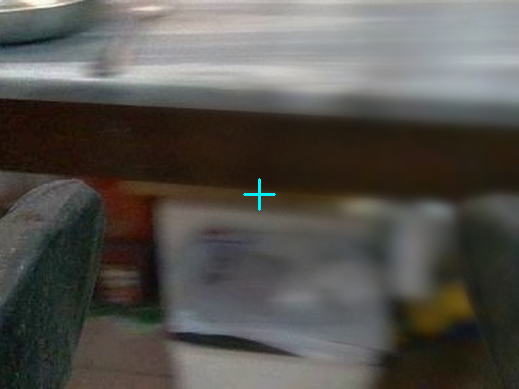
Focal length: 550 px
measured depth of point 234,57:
365 millimeters.
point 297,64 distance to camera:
357 millimeters.
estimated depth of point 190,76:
336 millimeters.
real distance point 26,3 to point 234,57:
204 millimeters.
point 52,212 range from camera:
81 millimeters.
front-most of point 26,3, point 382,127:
Point 382,127.
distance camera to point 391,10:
473 millimeters.
